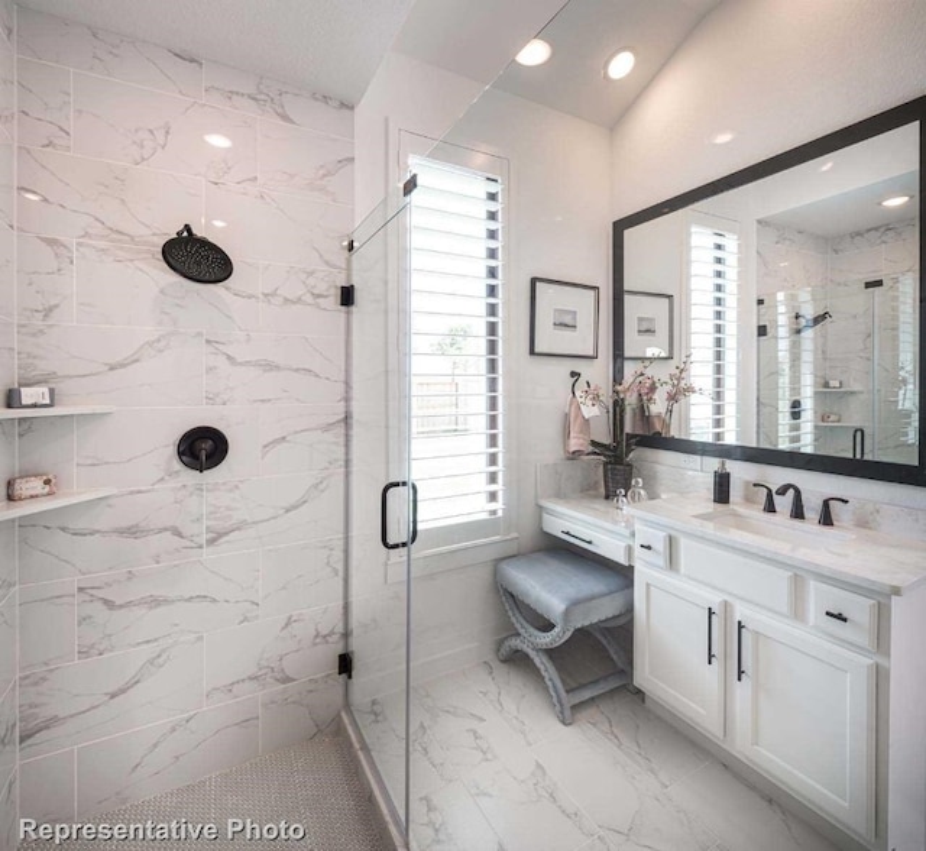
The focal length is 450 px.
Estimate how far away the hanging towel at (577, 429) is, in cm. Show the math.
Edge pixels: (576, 397), (576, 455)
True span ≈ 17.8 cm
Apparent span = 455 − 397 = 58 px
Depth = focal length × true span ÷ apparent span = 450 × 17.8 ÷ 58 = 138.1 cm
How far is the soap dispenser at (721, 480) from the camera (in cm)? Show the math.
Edge pixels: (721, 460), (721, 504)
True span ≈ 13.6 cm
Apparent span = 504 − 460 = 44 px
Depth = focal length × true span ÷ apparent span = 450 × 13.6 ÷ 44 = 139.1 cm
